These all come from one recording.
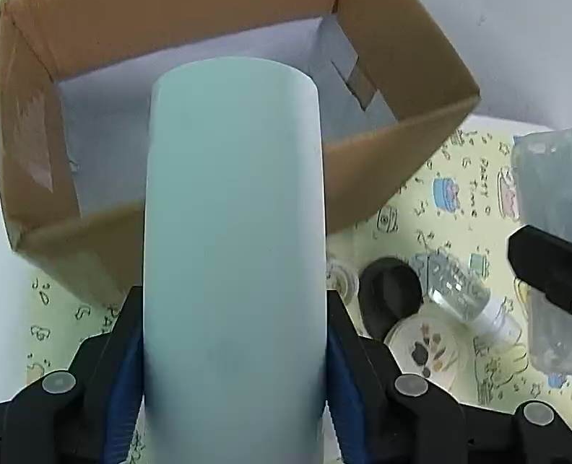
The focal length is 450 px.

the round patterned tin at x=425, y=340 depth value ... 324 millimeters
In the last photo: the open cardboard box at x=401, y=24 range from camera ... 244 millimeters
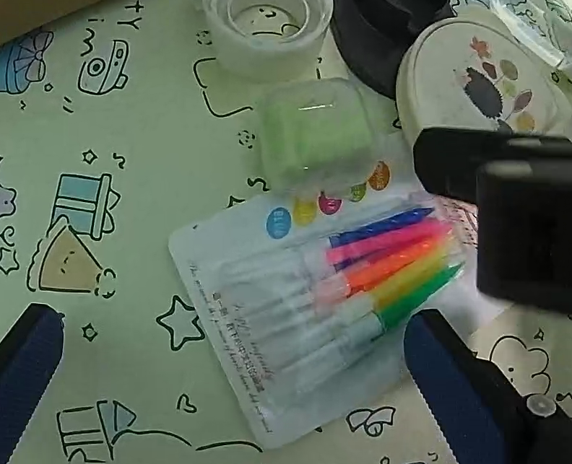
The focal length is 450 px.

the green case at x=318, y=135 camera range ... 128 millimeters
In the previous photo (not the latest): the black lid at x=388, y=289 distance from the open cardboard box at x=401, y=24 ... 185 millimeters
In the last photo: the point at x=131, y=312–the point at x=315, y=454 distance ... 63 millimeters
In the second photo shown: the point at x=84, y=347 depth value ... 108 millimeters
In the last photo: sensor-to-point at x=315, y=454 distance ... 111 millimeters
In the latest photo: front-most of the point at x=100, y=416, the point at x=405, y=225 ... the point at x=100, y=416
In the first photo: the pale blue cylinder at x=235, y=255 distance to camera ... 95 millimeters
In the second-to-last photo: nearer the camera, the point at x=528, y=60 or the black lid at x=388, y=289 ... the black lid at x=388, y=289
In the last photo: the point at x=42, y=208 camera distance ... 112 millimeters
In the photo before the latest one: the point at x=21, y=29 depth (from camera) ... 187 millimeters
